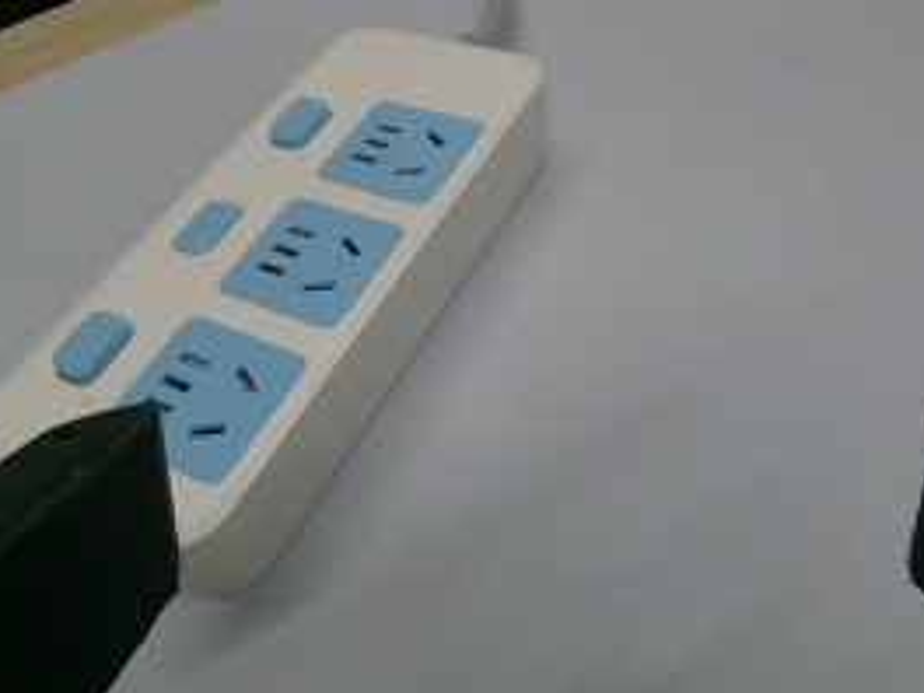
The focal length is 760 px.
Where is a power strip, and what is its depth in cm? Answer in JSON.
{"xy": [257, 320], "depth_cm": 16.9}
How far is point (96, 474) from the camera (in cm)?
7.5
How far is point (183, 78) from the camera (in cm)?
27.8
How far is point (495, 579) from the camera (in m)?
0.161
